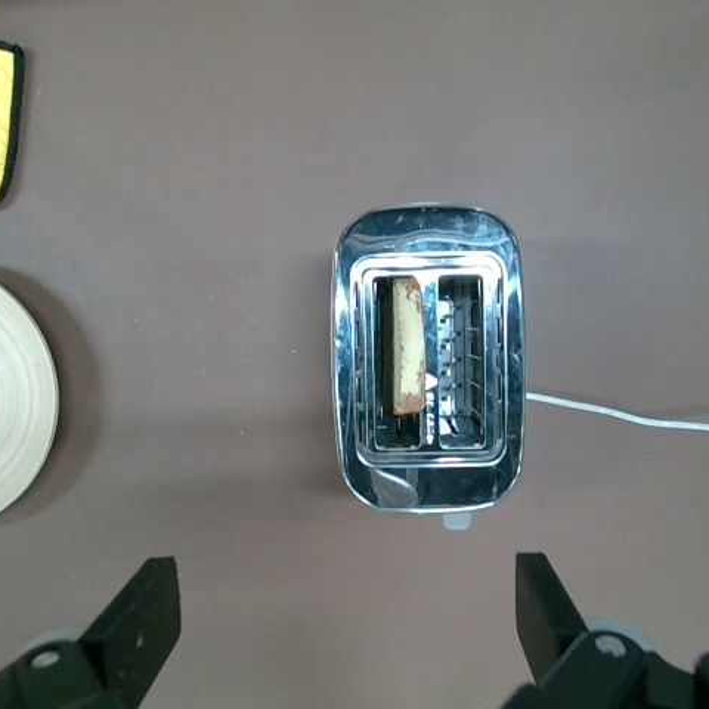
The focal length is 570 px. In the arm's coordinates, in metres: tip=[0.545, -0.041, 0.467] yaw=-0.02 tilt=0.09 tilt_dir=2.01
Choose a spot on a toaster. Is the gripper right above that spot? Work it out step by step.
Toaster: pixel (427, 306)
Where the gripper would land: (384, 418)
Error right in the image ≈ 0.036 m
Error up in the image ≈ 0.090 m
Image right, in the arm's axes = (cos(yaw), sin(yaw)) = (cos(-0.02), sin(-0.02)) = (1.000, -0.020)
Image up, in the arm's axes = (-sin(yaw), cos(yaw)) = (0.020, 1.000)
Move = error right × image right + error up × image up = 0.036 × (1.000, -0.020) + 0.090 × (0.020, 1.000) = (0.038, 0.089) m
Target = tip + move = (0.545, -0.041) + (0.038, 0.089) = (0.583, 0.048) m
Length of the move = √(0.038² + 0.089²) = 0.097 m
Lined up (within 0.02 m)? 0.097 ≥ 0.02, so no
